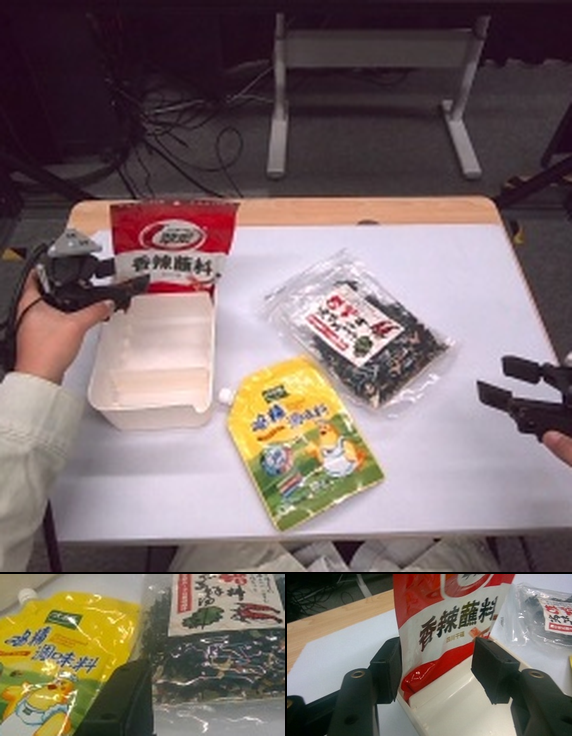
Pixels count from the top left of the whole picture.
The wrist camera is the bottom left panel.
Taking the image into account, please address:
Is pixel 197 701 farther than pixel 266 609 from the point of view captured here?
No

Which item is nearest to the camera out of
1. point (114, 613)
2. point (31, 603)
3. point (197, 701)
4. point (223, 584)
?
point (197, 701)

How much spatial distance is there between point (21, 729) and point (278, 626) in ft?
0.692

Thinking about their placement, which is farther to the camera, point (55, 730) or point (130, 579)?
point (130, 579)

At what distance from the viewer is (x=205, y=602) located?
30.8 cm

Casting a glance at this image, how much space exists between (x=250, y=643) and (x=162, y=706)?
0.273 ft

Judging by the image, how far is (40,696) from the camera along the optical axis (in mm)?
289

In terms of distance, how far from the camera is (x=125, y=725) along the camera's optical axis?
2.91 inches

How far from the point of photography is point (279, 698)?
0.792 feet

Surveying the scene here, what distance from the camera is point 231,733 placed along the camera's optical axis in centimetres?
24.8

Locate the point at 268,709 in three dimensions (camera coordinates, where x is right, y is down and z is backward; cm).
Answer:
(9.5, 4.1, -25.2)

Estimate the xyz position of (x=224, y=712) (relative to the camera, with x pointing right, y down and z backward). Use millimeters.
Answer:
(63, 44, -260)

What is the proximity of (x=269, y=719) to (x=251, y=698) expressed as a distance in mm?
21

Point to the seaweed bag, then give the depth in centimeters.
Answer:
(234, 618), 28.3 centimeters

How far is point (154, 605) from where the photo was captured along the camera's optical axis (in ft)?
1.090

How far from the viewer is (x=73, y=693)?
0.951ft

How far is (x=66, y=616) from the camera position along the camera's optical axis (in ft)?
1.162

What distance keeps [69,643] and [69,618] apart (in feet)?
0.115
